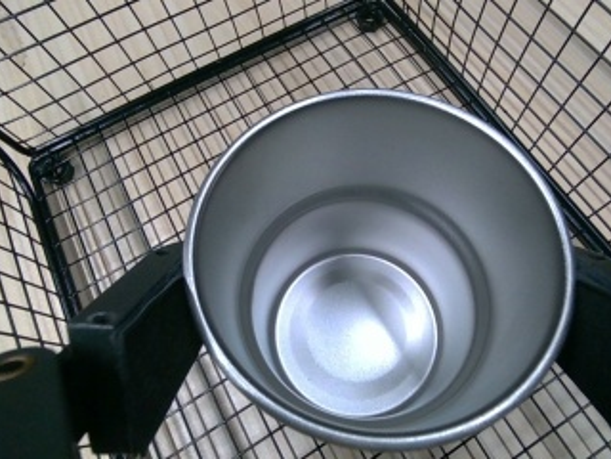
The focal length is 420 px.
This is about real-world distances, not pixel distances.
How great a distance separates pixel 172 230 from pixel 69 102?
99 millimetres

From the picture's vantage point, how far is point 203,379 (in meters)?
0.165

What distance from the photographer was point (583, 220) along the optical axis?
16.7cm

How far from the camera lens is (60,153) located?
0.208m

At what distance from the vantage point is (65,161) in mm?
204

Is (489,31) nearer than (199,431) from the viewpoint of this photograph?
No

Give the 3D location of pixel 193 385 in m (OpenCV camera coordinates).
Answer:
(-0.043, 0.061, 0.164)

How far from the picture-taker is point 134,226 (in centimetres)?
19.2

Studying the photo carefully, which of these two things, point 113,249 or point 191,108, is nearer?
point 113,249

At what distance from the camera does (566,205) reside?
17.3 centimetres

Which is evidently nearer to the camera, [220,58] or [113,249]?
[113,249]

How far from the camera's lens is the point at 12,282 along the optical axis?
190mm

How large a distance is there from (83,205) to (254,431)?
128 millimetres

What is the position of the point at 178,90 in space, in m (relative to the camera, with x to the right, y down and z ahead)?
(-0.064, -0.070, 0.214)

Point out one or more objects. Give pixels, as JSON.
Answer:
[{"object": "cup", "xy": [373, 268]}]

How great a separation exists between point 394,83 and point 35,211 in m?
0.180

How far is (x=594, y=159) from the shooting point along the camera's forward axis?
0.589ft

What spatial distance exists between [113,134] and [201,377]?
125 millimetres
